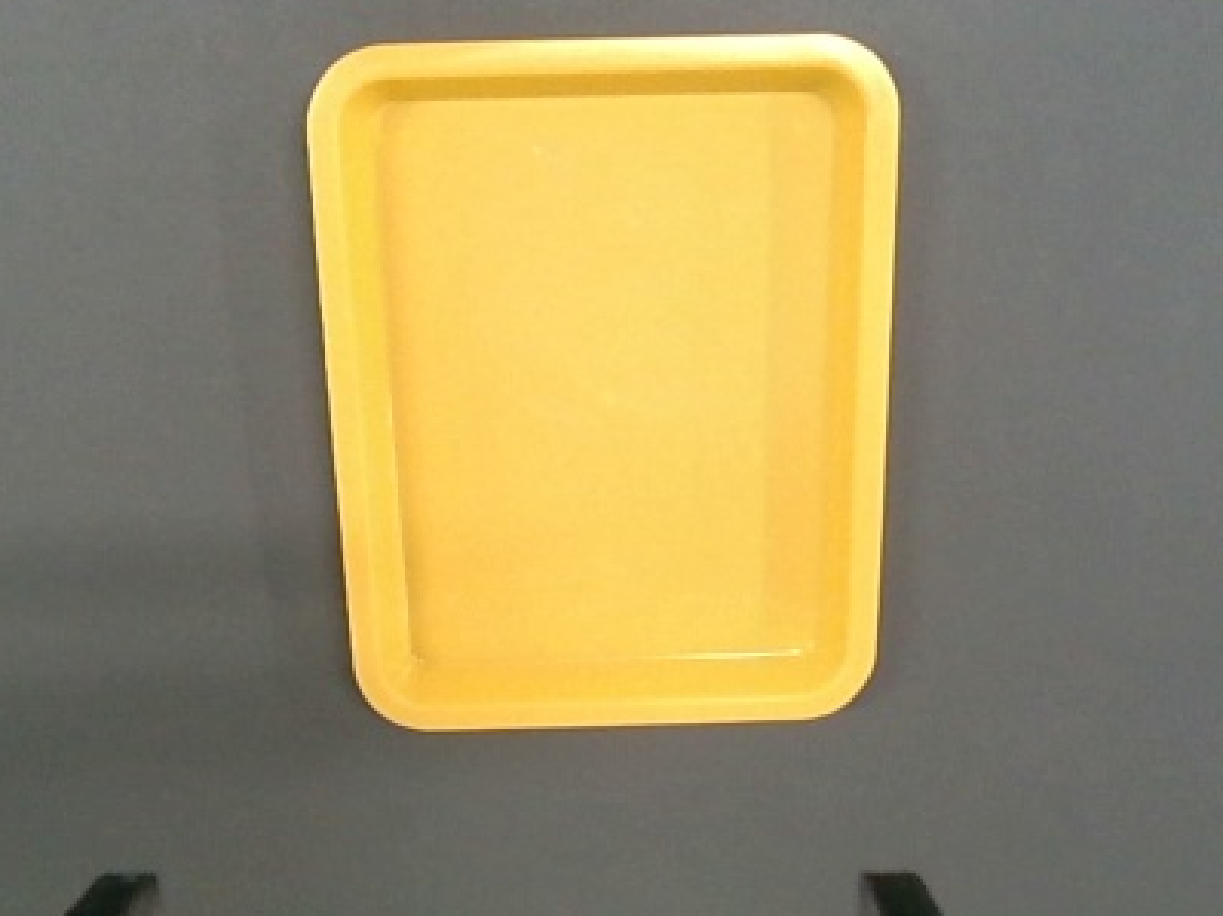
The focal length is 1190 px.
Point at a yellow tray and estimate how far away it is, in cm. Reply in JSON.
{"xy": [608, 249], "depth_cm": 57.0}
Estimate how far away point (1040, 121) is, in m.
0.556
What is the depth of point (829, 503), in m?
0.601
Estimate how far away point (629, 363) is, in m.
0.586
